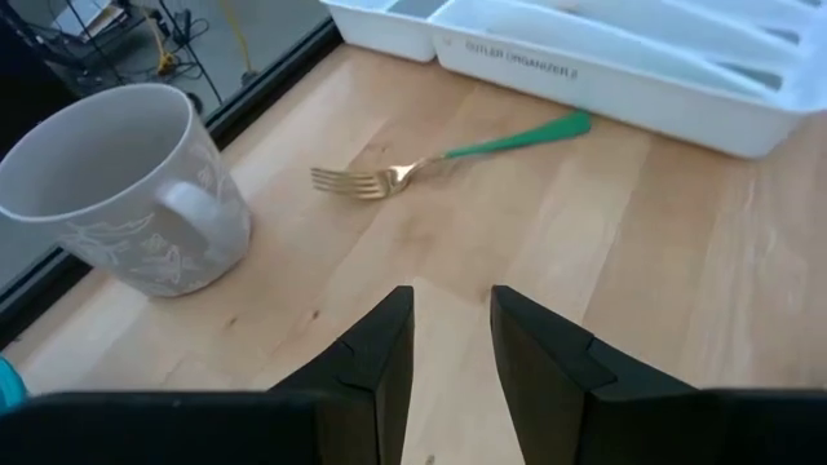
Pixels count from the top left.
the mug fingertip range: 17.0cm
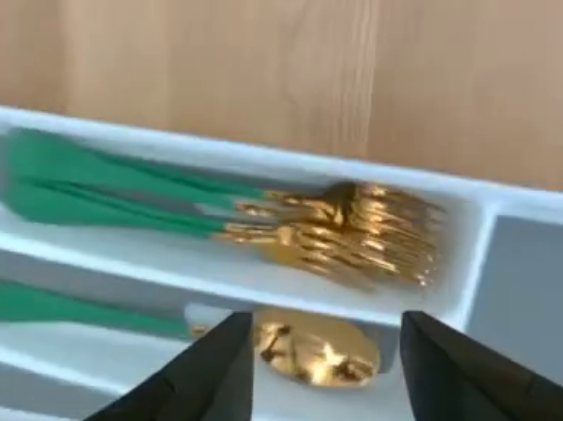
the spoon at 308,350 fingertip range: 12.0cm
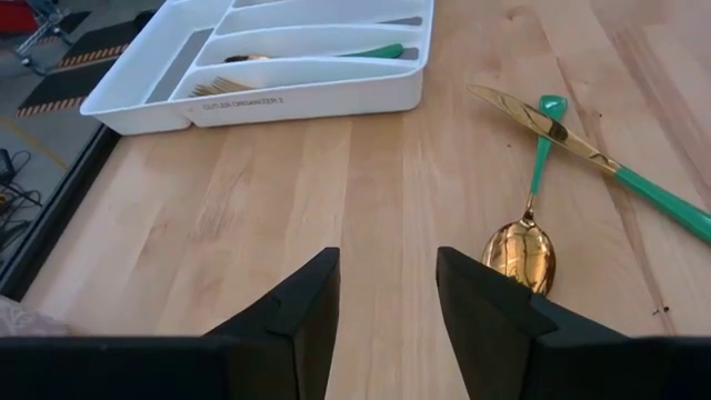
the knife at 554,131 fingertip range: 21.5cm
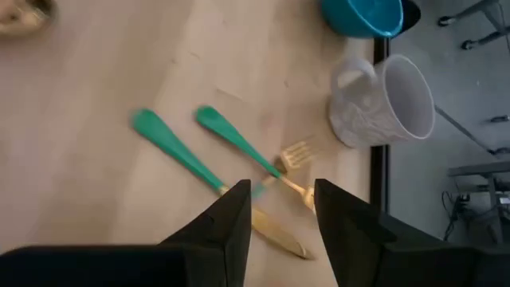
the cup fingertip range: 21.7cm
